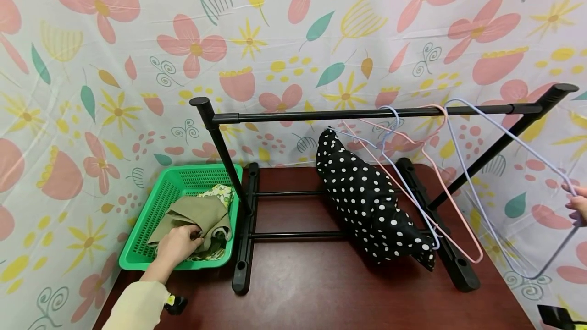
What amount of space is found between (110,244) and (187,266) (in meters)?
0.196

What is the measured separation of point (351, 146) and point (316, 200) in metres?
0.243

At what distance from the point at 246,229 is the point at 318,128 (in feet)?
1.327

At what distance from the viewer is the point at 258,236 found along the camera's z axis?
645 millimetres

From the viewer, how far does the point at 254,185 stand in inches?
29.50

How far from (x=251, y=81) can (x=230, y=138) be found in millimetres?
235

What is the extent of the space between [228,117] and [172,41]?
10.98 inches

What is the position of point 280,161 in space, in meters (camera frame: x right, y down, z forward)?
(-0.017, -0.018, 0.816)

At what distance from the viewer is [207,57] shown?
1.651 ft

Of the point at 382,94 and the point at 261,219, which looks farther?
the point at 261,219

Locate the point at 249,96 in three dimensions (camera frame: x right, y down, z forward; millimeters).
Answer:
(-94, -199, 565)

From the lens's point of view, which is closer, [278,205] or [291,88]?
[291,88]

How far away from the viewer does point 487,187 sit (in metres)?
0.627

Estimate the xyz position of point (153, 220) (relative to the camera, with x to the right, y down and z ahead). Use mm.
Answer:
(-385, 178, 636)

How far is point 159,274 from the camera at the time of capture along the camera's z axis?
41.1 cm

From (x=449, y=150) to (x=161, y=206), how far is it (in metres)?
0.978

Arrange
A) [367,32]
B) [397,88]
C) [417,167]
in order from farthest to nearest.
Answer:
[417,167] → [397,88] → [367,32]

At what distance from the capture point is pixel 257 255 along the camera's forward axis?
0.619m

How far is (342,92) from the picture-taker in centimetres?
57.3

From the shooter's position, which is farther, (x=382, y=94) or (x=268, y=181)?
(x=268, y=181)

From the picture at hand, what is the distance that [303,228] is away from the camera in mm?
674

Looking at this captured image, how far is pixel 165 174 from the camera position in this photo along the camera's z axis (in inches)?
28.58

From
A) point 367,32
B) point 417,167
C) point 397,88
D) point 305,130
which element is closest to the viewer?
point 367,32
